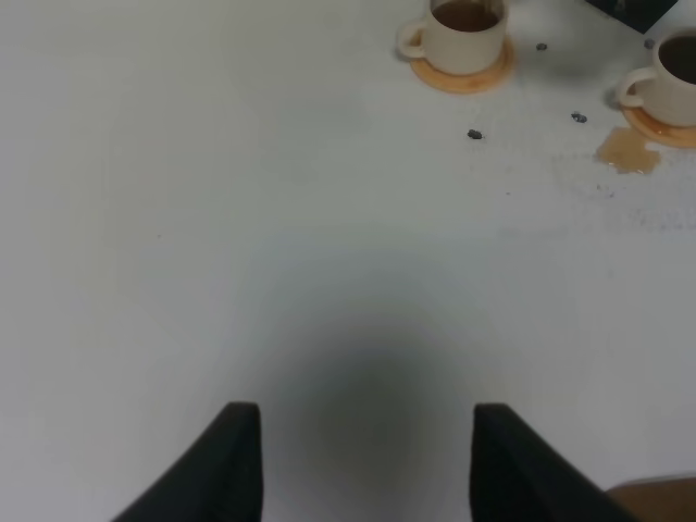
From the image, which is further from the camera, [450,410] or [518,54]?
[518,54]

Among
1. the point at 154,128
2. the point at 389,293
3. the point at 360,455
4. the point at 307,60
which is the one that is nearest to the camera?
the point at 360,455

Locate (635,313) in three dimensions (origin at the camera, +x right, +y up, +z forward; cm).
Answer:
(15.7, -2.7, 37.1)

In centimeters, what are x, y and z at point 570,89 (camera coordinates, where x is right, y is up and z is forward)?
(14.9, 12.1, 45.7)

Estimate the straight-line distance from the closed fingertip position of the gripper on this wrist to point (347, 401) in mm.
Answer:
226

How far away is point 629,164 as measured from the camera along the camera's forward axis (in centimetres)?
42.4

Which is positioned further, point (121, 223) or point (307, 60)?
point (307, 60)

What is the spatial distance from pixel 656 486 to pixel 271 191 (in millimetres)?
268

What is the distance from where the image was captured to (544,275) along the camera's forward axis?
1.259 feet

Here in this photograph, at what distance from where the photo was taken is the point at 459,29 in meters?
0.455

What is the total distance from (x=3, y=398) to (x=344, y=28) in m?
0.332

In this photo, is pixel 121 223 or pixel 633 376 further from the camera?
pixel 121 223

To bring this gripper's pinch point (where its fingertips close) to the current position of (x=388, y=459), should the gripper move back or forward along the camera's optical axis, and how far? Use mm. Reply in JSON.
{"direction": "forward", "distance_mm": 207}

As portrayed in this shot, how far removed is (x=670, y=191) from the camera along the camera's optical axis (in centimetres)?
41.3

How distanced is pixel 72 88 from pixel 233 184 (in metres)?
0.143

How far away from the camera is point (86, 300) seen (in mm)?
376

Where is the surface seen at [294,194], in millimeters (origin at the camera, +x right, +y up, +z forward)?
(-38, 45, 414)

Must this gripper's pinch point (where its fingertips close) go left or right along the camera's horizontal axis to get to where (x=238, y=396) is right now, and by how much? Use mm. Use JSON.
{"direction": "left", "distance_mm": 64}

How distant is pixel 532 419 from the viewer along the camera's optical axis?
1.118ft

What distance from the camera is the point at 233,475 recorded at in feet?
0.317

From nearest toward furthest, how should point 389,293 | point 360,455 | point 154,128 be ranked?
point 360,455 < point 389,293 < point 154,128

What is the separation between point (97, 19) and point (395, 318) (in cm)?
32.5

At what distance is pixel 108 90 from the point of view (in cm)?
45.8

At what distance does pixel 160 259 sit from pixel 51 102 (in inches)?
6.05

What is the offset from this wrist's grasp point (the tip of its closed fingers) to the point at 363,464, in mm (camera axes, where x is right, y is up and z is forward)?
(1, -69, 206)

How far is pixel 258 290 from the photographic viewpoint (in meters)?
0.379

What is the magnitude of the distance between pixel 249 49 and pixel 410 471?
1.035 feet
